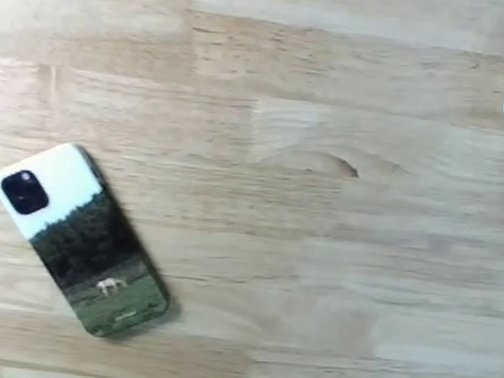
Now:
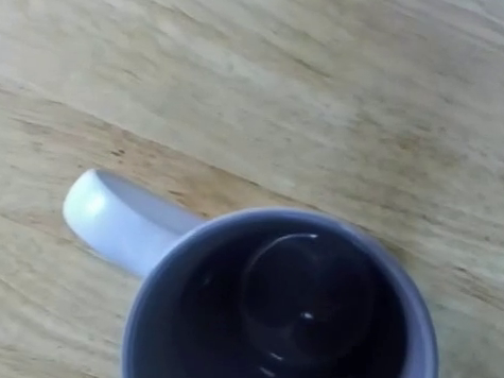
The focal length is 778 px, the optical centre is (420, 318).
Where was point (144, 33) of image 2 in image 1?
out of view
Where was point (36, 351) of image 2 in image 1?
[448, 187]
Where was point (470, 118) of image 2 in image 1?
out of view
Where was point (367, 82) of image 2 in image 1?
out of view
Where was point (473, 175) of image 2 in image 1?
out of view
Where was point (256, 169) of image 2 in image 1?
out of view
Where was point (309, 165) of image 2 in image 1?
out of view
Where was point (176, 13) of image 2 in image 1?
out of view
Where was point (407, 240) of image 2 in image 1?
out of view
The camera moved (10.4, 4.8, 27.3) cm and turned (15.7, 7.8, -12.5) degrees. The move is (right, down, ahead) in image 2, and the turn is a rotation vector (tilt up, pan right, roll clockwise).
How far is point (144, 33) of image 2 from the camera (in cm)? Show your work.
In image 1: out of view, so can't triangulate
Estimated depth ~ 30.9 cm
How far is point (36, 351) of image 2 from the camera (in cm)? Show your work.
In image 1: (448, 187)
Lens distortion: small
With the camera's turn undone = (448, 187) rotated by (-15.7, -7.8, 12.5) degrees = (347, 398)
Disparity in x = 347 - 36 = 311 px
Pixels from centre = 347 - 420 = -73 px
Depth = (focal length * move right - pixels from centre * move ahead) / disparity = (778 * 10.4 - (-73) * 27.3) / 311 = (8091.2 - (-1992.9)) / 311 = 10084.1 / 311 = 32.4 cm
